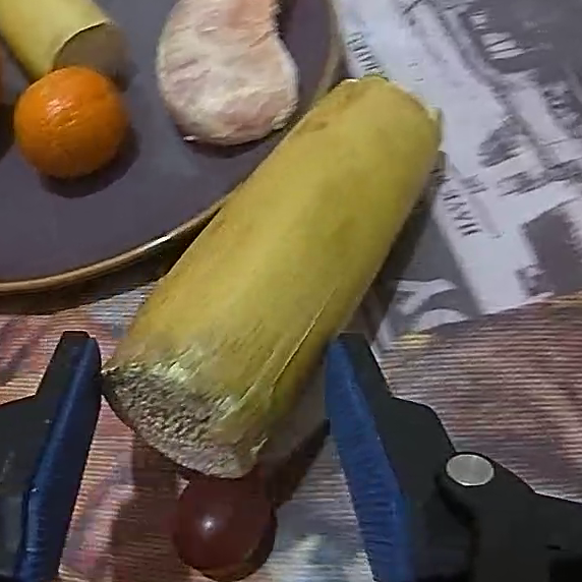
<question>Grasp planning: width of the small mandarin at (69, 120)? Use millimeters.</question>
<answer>38 mm.</answer>
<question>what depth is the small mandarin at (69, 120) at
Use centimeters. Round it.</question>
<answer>19 cm.</answer>
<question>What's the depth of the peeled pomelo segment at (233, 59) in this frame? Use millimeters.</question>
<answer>194 mm.</answer>
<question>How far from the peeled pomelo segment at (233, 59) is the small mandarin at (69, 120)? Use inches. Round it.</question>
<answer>2 in.</answer>
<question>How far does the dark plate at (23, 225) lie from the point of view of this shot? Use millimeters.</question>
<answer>202 mm.</answer>
